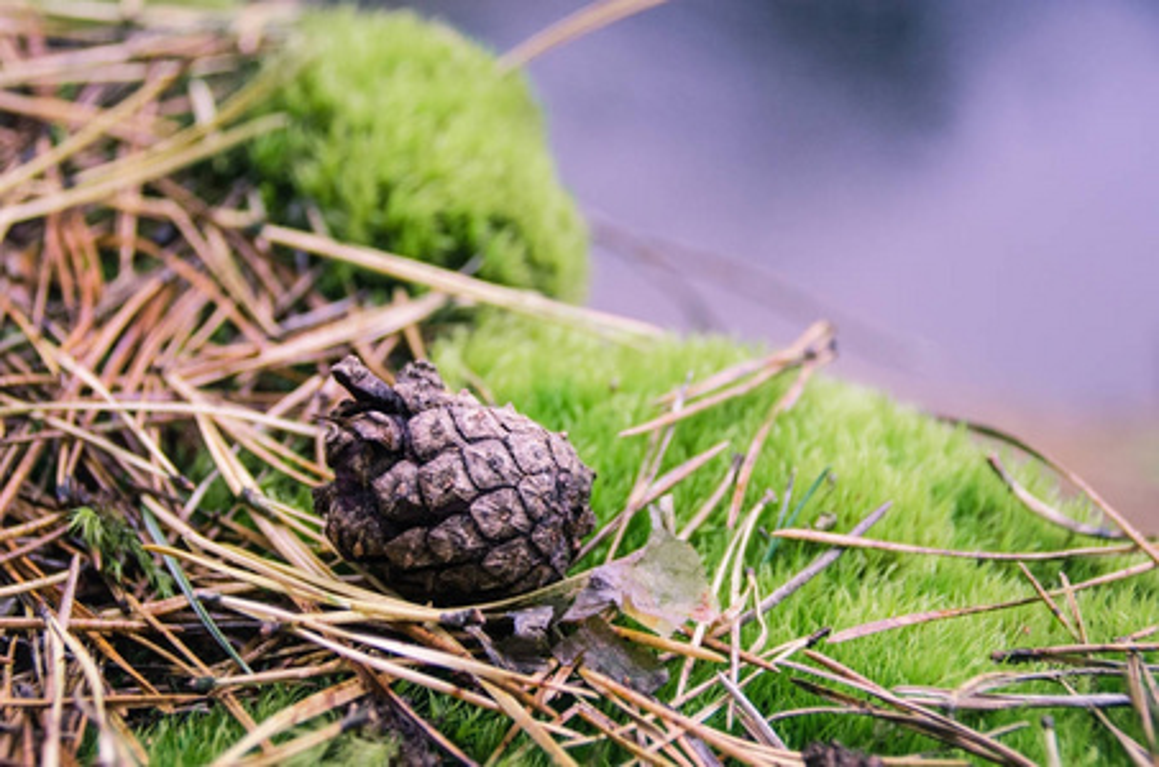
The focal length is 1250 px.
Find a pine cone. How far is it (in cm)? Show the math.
Pixel: (449, 489)
Endpoints: (328, 430), (576, 550)
Size in pixels = sqrt((576 - 328)^2 + (550 - 430)^2) = 276 px
Actual size: about 3.7 cm
Depth = focal length * actual size / size in pixels = 1250 * 3.7 / 276 = 16.8 cm
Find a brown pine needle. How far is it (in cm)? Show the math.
Pixel: (945, 553)
Endpoints: (773, 535), (1137, 550)
Size in pixels = sqrt((1137 - 773)^2 + (550 - 535)^2) = 364 px
Actual size: about 5.5 cm
Depth = focal length * actual size / size in pixels = 1250 * 5.5 / 364 = 18.9 cm
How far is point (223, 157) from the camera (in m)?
0.277
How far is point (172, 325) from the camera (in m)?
0.240
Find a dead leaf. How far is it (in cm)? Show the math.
Pixel: (651, 586)
Endpoints: (576, 596), (707, 579)
Size in pixels = sqrt((707 - 576)^2 + (596 - 579)^2) = 132 px
Actual size: about 1.8 cm
Depth = focal length * actual size / size in pixels = 1250 * 1.8 / 132 = 17.0 cm
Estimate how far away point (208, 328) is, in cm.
24.1
